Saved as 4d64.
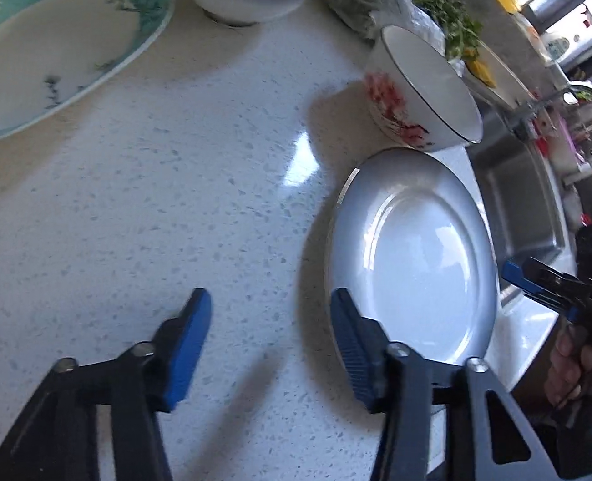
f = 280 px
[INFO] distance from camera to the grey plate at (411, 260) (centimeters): 16.5
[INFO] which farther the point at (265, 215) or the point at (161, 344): point at (265, 215)
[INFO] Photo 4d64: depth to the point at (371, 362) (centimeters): 7.3
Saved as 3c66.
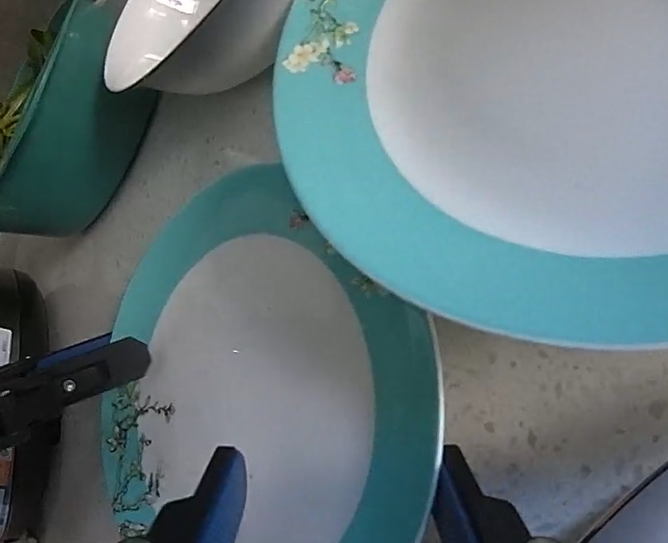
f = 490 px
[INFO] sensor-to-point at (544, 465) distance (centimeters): 10.3
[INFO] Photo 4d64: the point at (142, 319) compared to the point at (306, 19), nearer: point at (142, 319)
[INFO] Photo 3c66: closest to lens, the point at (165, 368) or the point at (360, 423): point at (360, 423)
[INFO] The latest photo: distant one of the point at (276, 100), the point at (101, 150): point at (101, 150)
